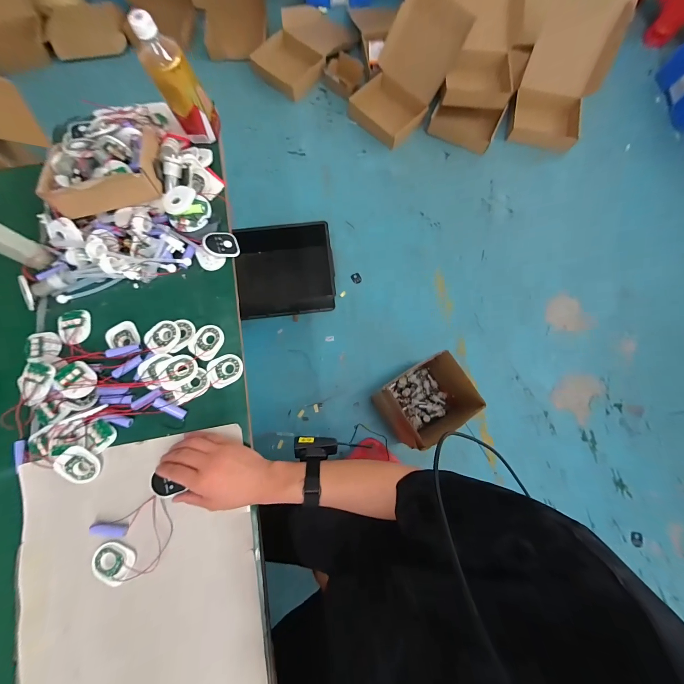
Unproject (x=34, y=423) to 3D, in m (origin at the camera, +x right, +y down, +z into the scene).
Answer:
(-0.515, 0.136, 0.487)

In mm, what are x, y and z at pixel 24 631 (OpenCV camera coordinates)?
(-457, 418, 420)

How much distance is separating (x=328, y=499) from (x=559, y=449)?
1249 mm

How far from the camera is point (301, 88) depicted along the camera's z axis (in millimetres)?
1762

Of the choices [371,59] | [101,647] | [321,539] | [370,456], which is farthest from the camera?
[371,59]

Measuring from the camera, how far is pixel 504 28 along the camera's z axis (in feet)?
5.26

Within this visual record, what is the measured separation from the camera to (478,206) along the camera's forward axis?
155.2cm

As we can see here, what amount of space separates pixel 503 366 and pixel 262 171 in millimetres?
1591

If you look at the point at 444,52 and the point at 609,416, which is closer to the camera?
the point at 609,416

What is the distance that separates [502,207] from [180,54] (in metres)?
1.55

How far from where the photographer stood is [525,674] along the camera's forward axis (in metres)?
0.19

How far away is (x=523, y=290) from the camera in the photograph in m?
1.31

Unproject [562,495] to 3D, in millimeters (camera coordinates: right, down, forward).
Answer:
(899, 628, 1188)

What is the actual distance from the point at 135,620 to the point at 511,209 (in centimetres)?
198.8

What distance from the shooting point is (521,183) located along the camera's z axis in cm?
160.3

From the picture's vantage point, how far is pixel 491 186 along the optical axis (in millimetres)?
1590

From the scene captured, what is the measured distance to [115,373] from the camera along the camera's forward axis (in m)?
0.48

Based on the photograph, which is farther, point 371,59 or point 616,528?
point 371,59

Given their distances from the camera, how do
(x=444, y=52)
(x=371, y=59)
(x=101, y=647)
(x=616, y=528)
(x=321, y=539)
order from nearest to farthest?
(x=101, y=647) < (x=321, y=539) < (x=616, y=528) < (x=444, y=52) < (x=371, y=59)

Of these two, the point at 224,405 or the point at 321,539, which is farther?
the point at 321,539

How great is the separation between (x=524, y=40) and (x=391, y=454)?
7.541ft

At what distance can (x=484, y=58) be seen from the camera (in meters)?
1.49

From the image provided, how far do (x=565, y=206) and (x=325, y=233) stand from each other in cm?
141.0
